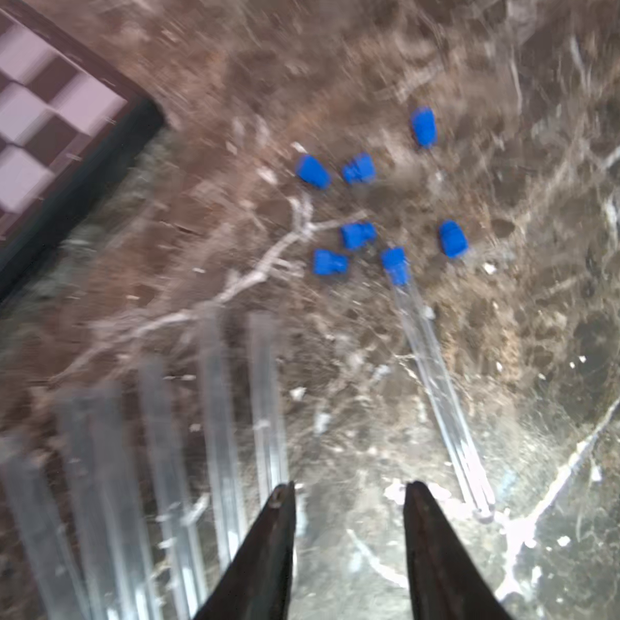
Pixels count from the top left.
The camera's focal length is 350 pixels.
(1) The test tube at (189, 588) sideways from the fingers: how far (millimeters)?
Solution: Approximately 88 mm left.
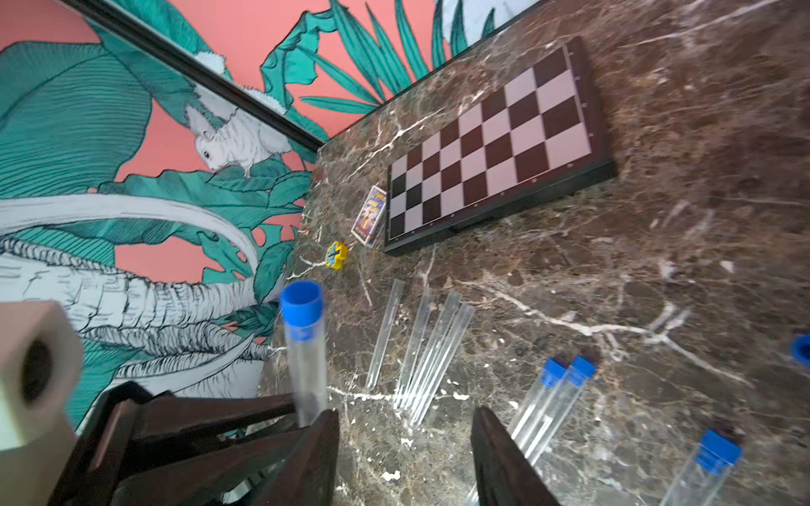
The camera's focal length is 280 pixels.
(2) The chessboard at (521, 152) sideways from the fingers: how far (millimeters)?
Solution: Approximately 123 mm right.
